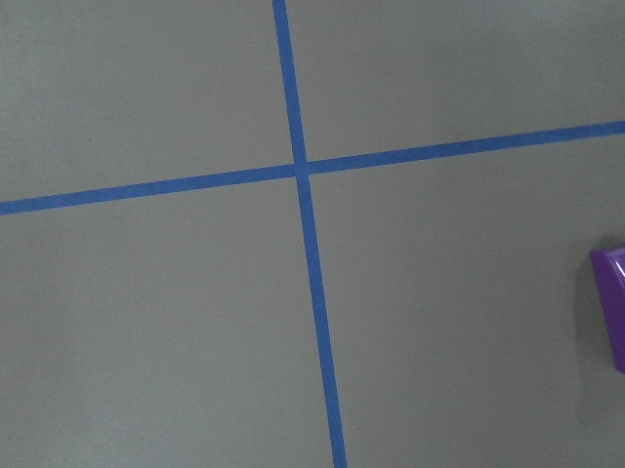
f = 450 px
- If I drew a straight line from point (150, 259) to point (75, 182), how long would it be? In inches, please.
= 3.3
- distance from point (296, 139) to point (483, 336)? In inches, please.
= 8.2
- the depth at point (525, 77)? In inches, please.
= 13.6
- How much is the distance from point (503, 208) to point (525, 77)? In inches, please.
= 4.0
- Tell me the distance between the camera and point (503, 208). In inches, please.
= 13.6
- how about point (75, 182), is it farther than 31 in from the camera
= No
